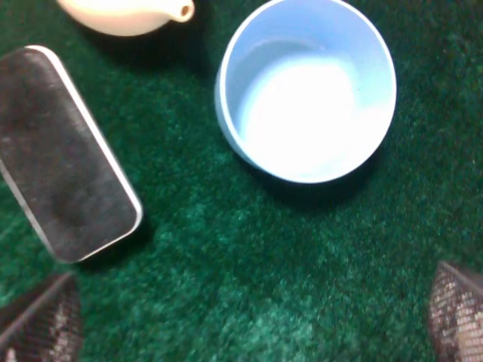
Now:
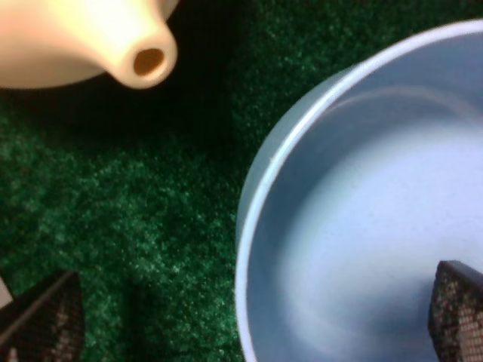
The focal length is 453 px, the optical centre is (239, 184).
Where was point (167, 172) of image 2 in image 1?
[179, 84]
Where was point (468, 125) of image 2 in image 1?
[314, 56]
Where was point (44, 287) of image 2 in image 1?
on the gripper
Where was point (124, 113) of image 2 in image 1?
[157, 56]
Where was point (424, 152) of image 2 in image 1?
[297, 69]
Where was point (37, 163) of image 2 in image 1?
[118, 80]
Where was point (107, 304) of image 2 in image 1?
[154, 150]
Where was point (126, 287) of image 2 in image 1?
[163, 142]
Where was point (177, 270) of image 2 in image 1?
[187, 132]
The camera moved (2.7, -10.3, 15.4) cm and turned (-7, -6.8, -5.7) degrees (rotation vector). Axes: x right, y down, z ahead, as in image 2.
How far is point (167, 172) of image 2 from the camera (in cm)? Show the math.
Same point in image 1: (179, 84)
Lens distortion: small
Without the rotation = (179, 84) rotated by (7, 6.8, 5.7) degrees = (245, 22)
Disparity in y = 22 − 172 = -150 px
Pixels from centre = 22 − 184 = -162 px
Depth = (focal length × move down − pixels from centre × move ahead) / disparity = (453 × (-10.3) − (-162) × 15.4) / (-150) = (-4665.9 − (-2494.8)) / (-150) = -2171.1 / (-150) = 14.5 cm
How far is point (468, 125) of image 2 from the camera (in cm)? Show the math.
Same point in image 1: (314, 56)
Lens distortion: small
Without the rotation = (314, 56) rotated by (7, 6.8, 5.7) degrees = (392, 1)
Disparity in y = 1 − 125 = -124 px
Pixels from centre = 1 − 184 = -183 px
Depth = (focal length × move down − pixels from centre × move ahead) / disparity = (453 × (-10.3) − (-183) × 15.4) / (-124) = (-4665.9 − (-2818.2)) / (-124) = -1847.7 / (-124) = 14.9 cm
